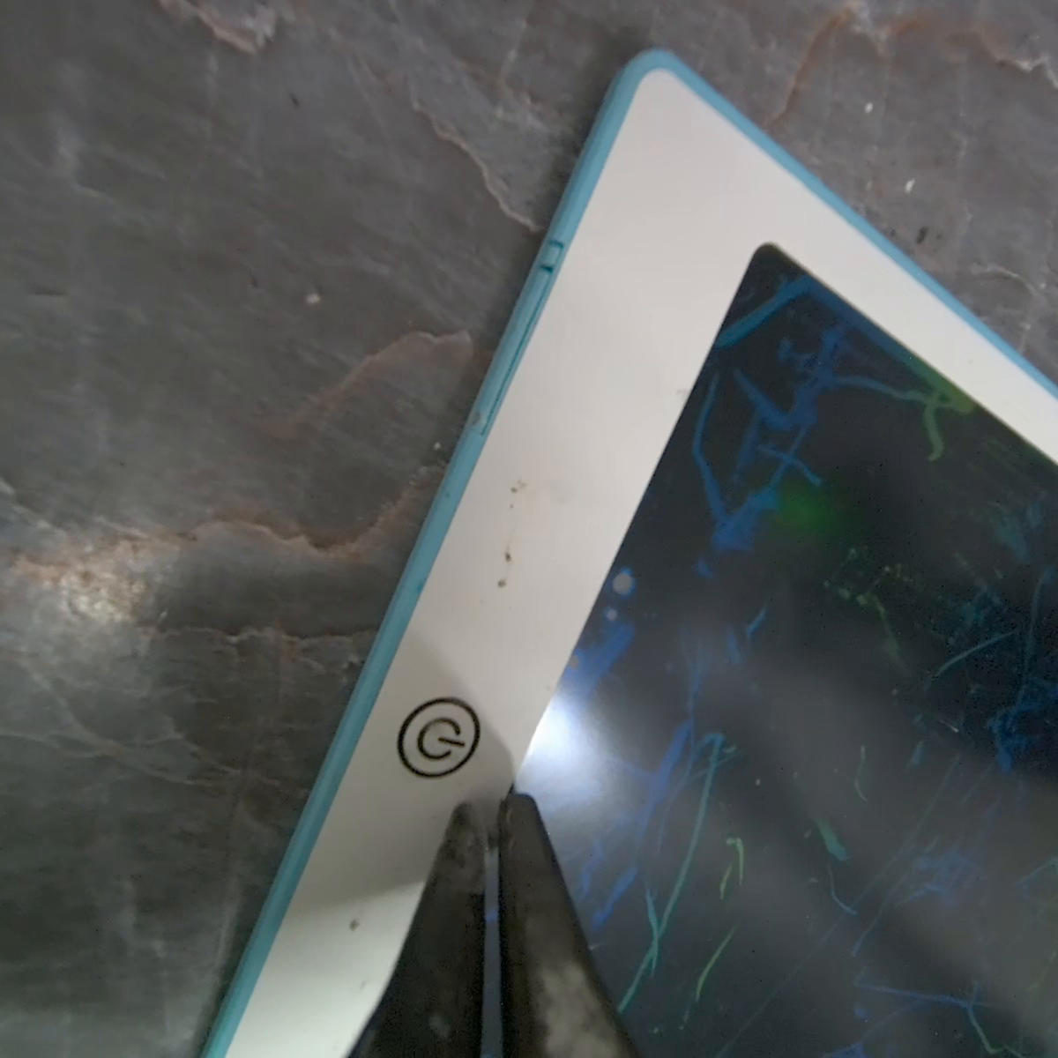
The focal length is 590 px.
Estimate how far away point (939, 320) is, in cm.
10.2
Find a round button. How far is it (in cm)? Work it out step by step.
Pixel: (443, 729)
Endpoints: (398, 738), (479, 738)
Span in the image = 479 - 398 = 81 px
Physical span: about 1.2 cm
Depth = focal length * physical span / span in the image = 590 * 1.2 / 81 = 8.7 cm
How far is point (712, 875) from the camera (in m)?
0.113
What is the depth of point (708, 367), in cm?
9.1
